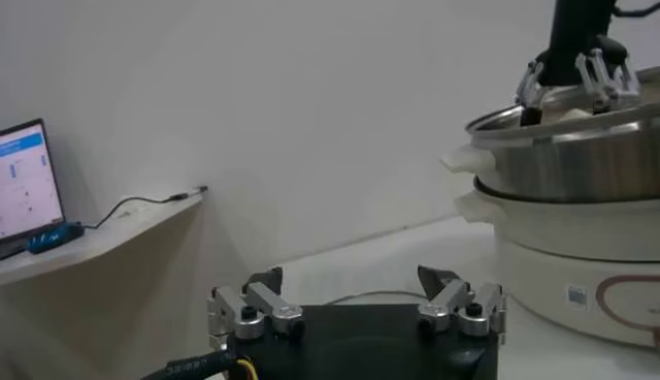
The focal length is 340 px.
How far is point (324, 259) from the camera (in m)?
0.72
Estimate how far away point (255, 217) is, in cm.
78.0
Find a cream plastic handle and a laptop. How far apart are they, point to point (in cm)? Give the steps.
Cream plastic handle: at (468, 160), depth ~ 36.5 cm
Laptop: at (31, 202), depth ~ 73.7 cm
Difference in the image plane ~ 81.2 cm
Depth difference = 73.7 - 36.5 = 37.2 cm
Distance = sqrt(difference in the image plane**2 + depth difference**2) = sqrt(81.2**2 + 37.2**2) = 89.3 cm
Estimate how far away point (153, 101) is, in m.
0.74
